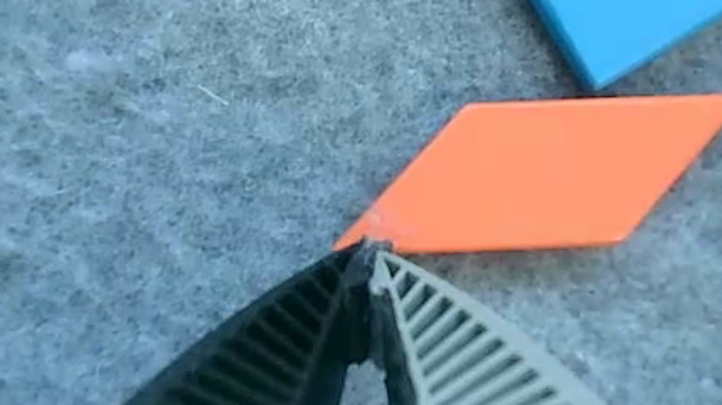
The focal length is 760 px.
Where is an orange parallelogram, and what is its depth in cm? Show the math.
Pixel: (544, 177)
Opposite edges: (535, 101), (541, 249)
Span in the image = √((541 − 535)² + (249 − 101)²) = 148 px
True span ≈ 2.5 cm
Distance = focal length × true span ÷ span in the image = 760 × 2.5 ÷ 148 = 12.8 cm
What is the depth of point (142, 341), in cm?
13.3
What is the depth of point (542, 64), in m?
0.14
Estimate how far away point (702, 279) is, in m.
0.13
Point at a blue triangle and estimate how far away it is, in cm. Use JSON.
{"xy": [613, 2], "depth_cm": 13.0}
